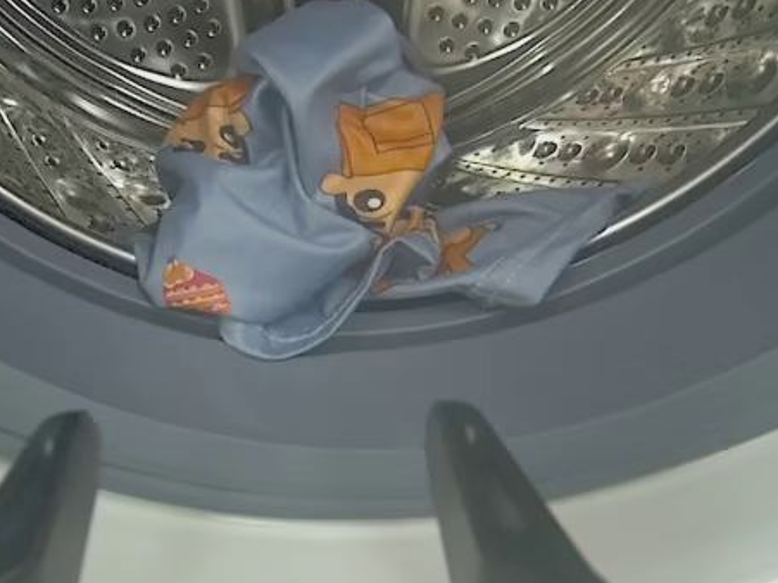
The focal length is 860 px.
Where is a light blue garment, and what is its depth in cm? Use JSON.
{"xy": [297, 226], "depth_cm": 24.5}
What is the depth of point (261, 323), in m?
0.248
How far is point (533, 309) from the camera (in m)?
0.248
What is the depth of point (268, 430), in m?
0.216
